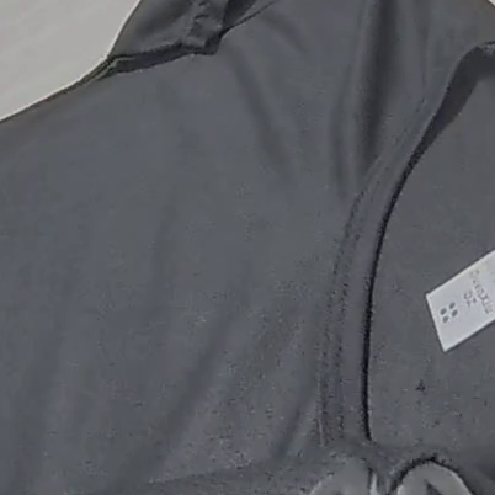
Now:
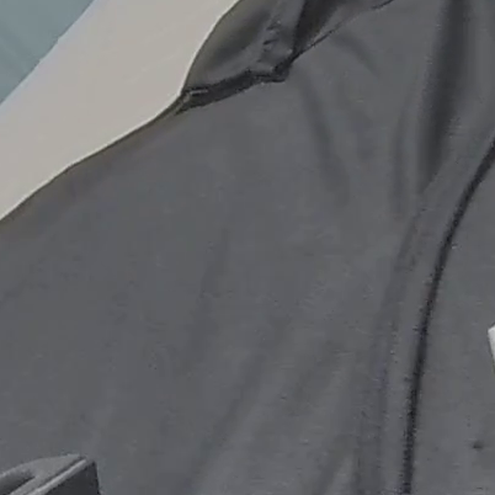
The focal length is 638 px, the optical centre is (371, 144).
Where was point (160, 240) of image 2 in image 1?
[103, 207]
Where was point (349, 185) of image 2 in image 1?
[292, 165]
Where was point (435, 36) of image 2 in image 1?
[367, 32]
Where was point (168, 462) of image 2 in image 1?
[142, 412]
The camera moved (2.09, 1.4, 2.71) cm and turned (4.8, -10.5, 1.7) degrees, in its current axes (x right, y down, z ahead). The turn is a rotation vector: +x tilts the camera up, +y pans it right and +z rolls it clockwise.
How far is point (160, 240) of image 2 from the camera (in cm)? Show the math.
In image 1: (103, 207)
Lens distortion: too large to triangulate
Depth by eye ≈ 25.6 cm
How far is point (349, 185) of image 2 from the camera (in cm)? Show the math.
In image 1: (292, 165)
Lens distortion: small
With the camera's turn undone = (292, 165) rotated by (-4.8, 10.5, -1.7) degrees = (411, 219)
Parallax in x = 411 - 349 = 62 px
Pixels from centre = 411 - 371 = 40 px
Depth = (focal length · move right - pixels from centre · move ahead) / parallax = (638 · 2.09 - 40 · 2.71) / 62 = (1333.42 - 108.4) / 62 = 1225.02 / 62 = 19.8 cm
